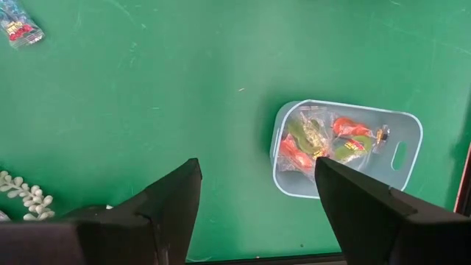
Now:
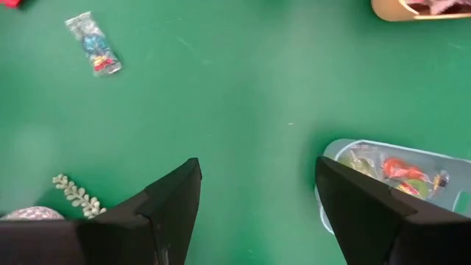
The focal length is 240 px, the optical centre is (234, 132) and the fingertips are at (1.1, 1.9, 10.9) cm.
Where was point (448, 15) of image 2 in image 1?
out of view
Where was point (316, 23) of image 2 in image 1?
out of view
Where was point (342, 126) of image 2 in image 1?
[291, 88]
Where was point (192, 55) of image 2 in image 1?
[129, 20]
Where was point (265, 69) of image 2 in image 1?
[211, 34]
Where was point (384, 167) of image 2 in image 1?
[334, 126]
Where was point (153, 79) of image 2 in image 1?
[86, 48]
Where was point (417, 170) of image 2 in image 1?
[363, 126]
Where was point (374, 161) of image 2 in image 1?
[324, 121]
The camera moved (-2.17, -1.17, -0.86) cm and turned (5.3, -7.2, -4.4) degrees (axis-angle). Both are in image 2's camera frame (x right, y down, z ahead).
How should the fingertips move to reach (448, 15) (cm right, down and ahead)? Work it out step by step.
Match in image 1: out of view, so can't triangulate
Depth by eye ≈ 22.9 cm
Right of the camera ≈ 20.7 cm
Down from the camera ≈ -11.3 cm
From the fingertips = (right, down, depth) - fingertips = (20.7, -11.3, 22.9) - (1.1, 1.9, 10.9) = (19.6, -13.2, 12.0) cm
Is that point where the fingertips would close? no
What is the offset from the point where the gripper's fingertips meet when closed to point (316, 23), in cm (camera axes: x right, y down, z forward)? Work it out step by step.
Match in image 1: out of view, so can't triangulate
Depth by eye ≈ 27.2 cm
Right of the camera = (x - centre x) · depth / focal length = (316 - 234) · 27.2 / 240 = 9.3 cm
Down from the camera = (y - centre y) · depth / focal length = (23 - 132) · 27.2 / 240 = -12.4 cm
From the fingertips = (right, down, depth) - fingertips = (9.3, -12.4, 27.2) - (1.1, 1.9, 10.9) = (8.2, -14.3, 16.3) cm
Is that point where the fingertips would close? no
